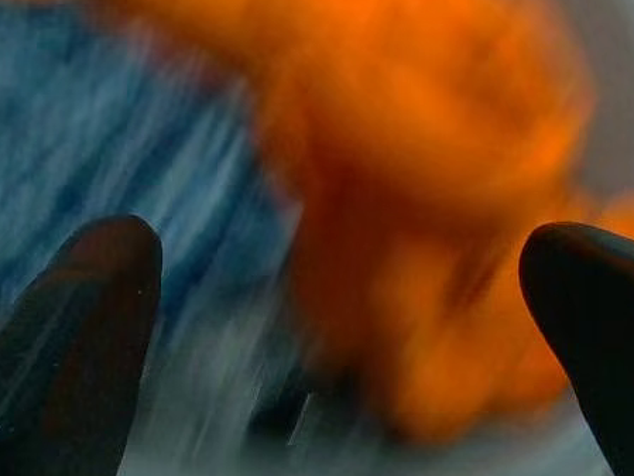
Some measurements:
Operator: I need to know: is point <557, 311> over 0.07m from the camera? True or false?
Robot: true
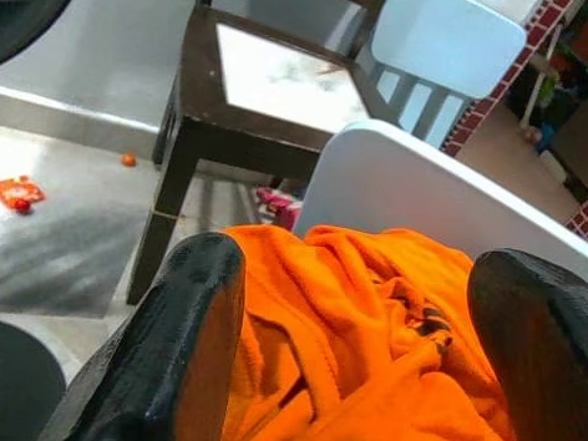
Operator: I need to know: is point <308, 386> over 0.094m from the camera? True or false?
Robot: true
